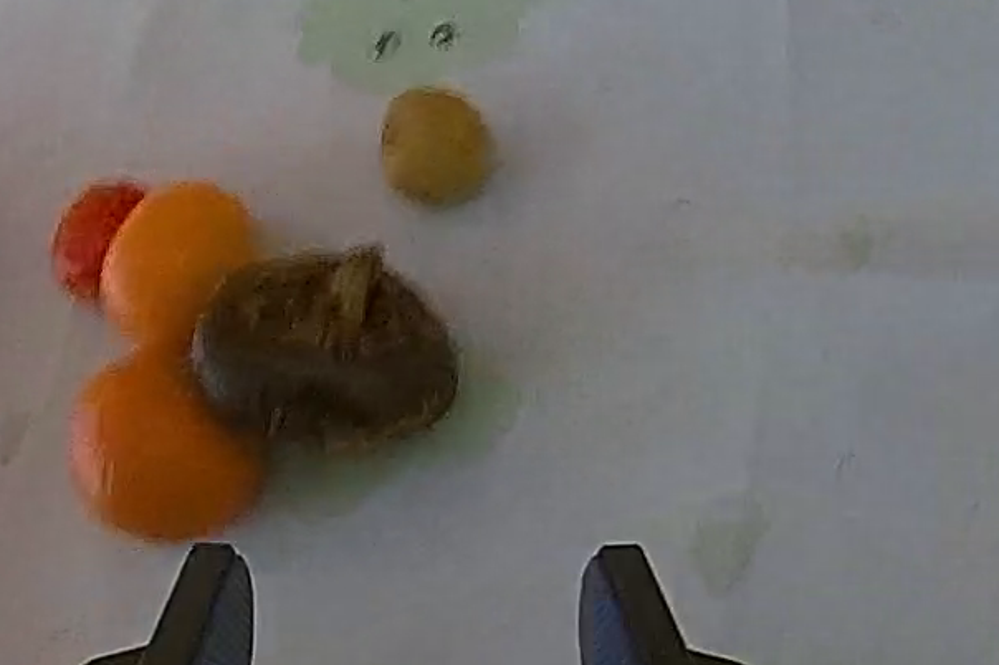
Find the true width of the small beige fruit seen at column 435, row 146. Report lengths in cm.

2.4cm

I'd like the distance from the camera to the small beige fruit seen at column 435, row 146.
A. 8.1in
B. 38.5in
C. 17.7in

A

